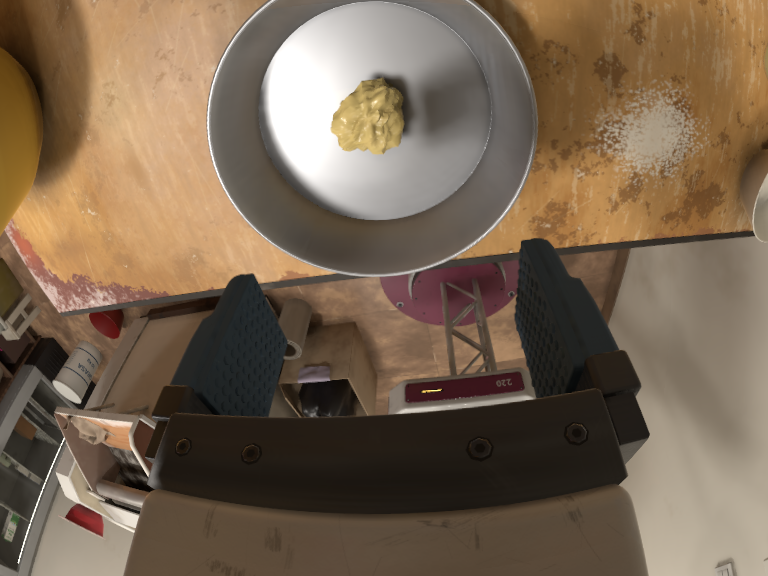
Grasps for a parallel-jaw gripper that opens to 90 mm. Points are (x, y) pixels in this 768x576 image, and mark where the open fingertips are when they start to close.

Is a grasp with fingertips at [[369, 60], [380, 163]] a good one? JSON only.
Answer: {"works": true}

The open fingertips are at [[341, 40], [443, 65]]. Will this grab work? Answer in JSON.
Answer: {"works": false, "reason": "misses"}

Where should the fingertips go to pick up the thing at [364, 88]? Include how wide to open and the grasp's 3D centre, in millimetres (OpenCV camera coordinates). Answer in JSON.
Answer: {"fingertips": [[324, 100], [419, 128]], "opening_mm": 67, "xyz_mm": [-8, -117, 226]}

